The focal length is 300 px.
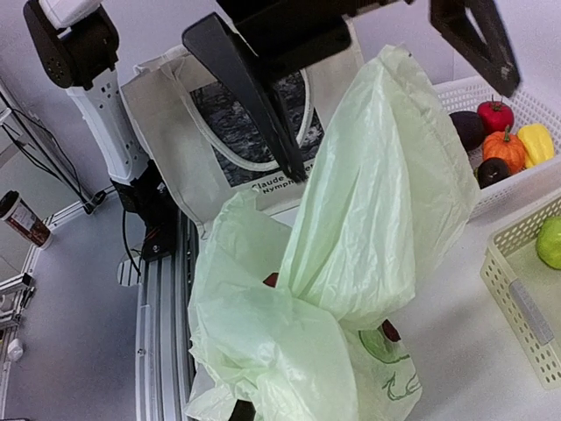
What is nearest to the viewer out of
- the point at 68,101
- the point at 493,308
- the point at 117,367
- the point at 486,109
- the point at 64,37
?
the point at 64,37

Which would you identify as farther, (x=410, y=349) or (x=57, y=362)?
(x=57, y=362)

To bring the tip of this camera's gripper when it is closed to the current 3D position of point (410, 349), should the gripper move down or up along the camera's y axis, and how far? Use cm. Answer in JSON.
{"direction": "down", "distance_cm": 11.7}

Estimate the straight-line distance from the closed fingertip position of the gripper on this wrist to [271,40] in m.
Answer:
0.150

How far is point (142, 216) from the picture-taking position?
21.32 inches

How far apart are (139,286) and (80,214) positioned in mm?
416

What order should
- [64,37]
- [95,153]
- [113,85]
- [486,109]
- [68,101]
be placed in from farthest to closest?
1. [95,153]
2. [68,101]
3. [486,109]
4. [113,85]
5. [64,37]

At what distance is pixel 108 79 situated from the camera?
1.101ft

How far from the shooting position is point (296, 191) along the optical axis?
1.698ft

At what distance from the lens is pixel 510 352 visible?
263 mm

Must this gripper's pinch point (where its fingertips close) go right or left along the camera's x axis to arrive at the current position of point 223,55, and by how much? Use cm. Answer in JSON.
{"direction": "left", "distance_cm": 2.0}

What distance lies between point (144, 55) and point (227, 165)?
0.333 meters

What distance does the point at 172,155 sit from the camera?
43.7 centimetres

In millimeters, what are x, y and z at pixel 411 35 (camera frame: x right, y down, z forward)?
(332, -424, 591)

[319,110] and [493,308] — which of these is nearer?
[493,308]

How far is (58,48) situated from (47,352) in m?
0.561

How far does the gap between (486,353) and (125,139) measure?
577 millimetres

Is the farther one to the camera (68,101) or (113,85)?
(68,101)

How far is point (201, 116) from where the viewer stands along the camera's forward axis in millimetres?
417

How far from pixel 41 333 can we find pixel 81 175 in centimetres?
41.2

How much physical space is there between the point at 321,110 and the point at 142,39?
404 millimetres

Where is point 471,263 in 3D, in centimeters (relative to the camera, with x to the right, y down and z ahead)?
(27.8, 7.4, 35.9)

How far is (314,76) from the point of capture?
39.6 centimetres

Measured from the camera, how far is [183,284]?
478 millimetres

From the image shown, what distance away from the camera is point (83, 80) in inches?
11.80

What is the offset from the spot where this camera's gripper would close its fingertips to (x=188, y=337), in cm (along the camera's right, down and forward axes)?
(-13.0, 13.9, 32.5)

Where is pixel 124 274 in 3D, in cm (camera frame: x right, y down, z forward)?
(-29.2, 12.4, 52.8)
